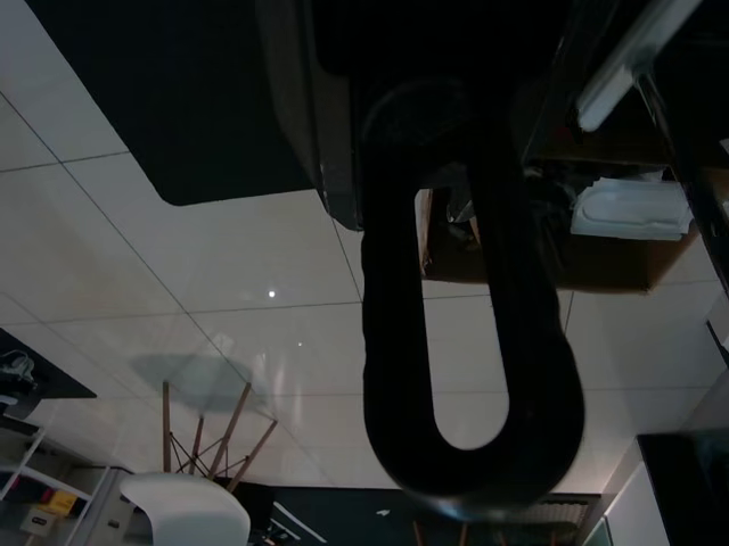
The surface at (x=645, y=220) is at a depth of 78.4 centimeters.
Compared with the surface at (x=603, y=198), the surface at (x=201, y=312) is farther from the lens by 50.6 centimeters.
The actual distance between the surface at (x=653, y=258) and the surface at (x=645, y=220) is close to 14.0 centimeters.
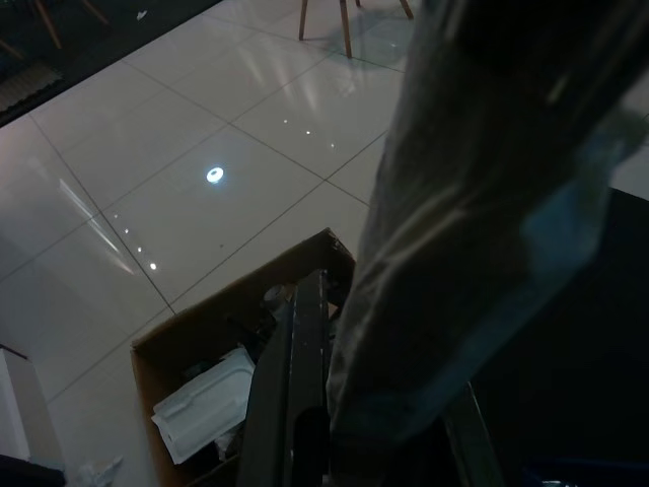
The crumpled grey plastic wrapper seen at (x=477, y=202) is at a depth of 5.6 centimeters.
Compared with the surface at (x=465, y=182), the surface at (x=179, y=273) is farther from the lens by 102.4 centimeters.
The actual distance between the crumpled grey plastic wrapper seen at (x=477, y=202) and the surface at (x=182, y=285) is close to 107.3 centimeters.
